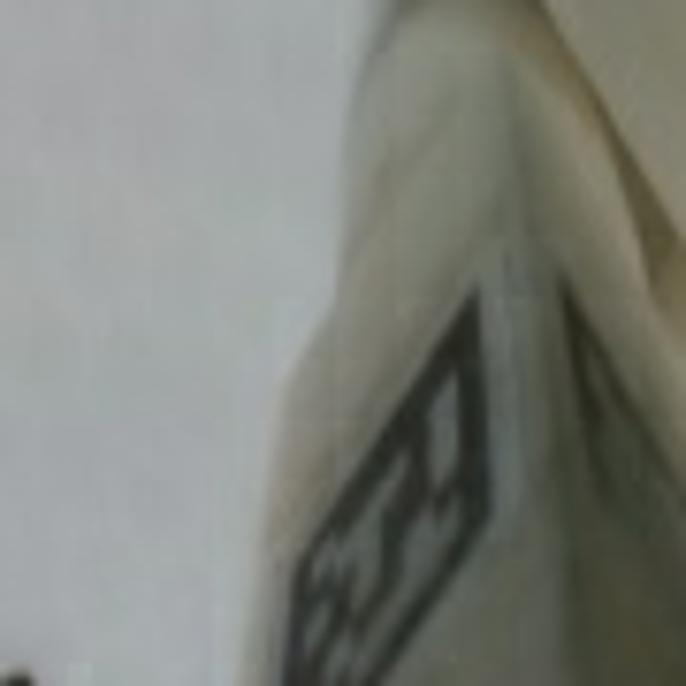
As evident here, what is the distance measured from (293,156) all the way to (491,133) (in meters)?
0.043

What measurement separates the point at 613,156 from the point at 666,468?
0.035 meters

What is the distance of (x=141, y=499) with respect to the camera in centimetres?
15.3

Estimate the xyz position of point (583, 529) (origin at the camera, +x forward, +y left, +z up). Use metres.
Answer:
(0.067, -0.013, -0.006)

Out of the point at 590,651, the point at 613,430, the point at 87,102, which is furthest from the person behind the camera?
the point at 87,102

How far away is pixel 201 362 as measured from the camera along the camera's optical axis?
0.488 feet

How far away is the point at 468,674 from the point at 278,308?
0.083m

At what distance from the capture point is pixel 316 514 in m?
0.097

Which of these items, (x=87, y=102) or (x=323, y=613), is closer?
(x=323, y=613)

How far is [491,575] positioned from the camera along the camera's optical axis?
6.9 centimetres

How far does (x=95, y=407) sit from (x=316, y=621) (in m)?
0.070

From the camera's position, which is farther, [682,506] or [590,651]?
[682,506]

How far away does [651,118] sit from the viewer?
0.113 m

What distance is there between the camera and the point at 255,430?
0.151m

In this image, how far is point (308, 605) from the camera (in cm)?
9.0

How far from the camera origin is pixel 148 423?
151 mm

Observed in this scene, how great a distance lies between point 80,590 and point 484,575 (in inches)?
3.80

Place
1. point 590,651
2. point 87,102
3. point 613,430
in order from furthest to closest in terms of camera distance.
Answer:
1. point 87,102
2. point 613,430
3. point 590,651

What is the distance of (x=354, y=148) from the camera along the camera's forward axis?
134 mm

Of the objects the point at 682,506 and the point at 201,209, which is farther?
the point at 201,209

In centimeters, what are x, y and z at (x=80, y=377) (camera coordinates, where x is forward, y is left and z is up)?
(15.0, 3.1, -0.2)

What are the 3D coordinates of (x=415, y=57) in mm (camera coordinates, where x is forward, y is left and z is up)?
(129, -8, 17)
